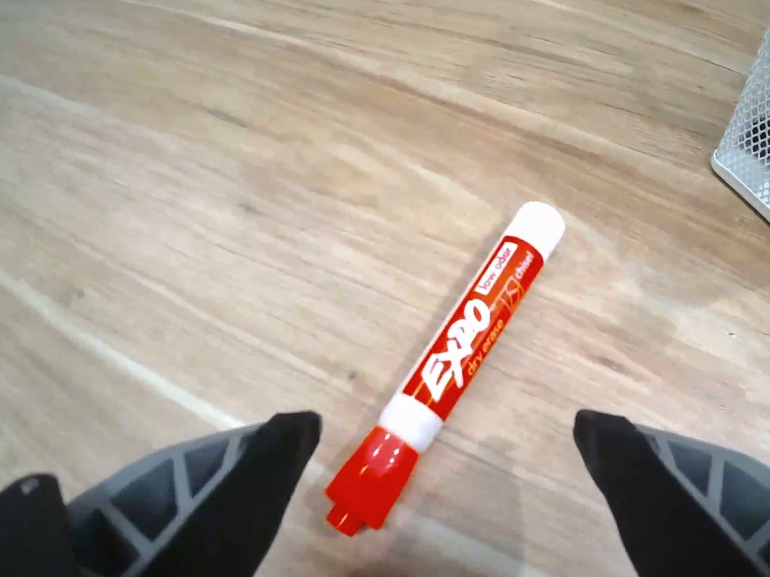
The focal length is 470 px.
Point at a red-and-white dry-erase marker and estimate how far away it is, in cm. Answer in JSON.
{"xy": [366, 488], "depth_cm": 12.4}
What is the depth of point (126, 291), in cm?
16.1
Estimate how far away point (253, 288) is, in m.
0.16
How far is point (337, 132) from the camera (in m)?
0.20
